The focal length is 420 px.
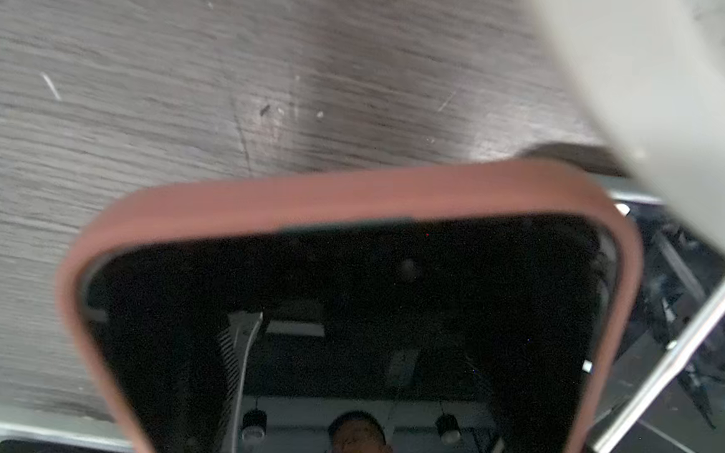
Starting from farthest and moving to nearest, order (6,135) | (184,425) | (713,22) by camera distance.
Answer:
(6,135) → (713,22) → (184,425)

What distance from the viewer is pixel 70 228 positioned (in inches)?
5.49

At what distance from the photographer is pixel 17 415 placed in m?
0.205

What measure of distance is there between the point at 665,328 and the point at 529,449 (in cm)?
10.5

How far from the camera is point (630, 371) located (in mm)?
166

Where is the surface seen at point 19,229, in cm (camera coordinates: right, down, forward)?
(-11.6, 0.1, 14.0)

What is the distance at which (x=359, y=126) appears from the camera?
0.117 meters

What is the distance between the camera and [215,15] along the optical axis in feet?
0.334

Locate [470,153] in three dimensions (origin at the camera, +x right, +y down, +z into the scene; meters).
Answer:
(0.031, -0.020, 0.120)

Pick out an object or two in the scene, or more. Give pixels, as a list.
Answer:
- pink-cased phone (337, 343)

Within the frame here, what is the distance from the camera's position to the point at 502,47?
4.07 inches

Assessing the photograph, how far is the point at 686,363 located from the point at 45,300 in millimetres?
246

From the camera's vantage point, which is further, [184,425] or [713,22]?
[713,22]

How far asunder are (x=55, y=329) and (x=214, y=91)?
12.4 centimetres

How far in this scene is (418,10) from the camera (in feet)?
0.327

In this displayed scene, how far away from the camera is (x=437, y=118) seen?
0.115m

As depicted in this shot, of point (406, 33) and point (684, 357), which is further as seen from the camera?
point (684, 357)

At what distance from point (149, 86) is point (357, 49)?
57 mm
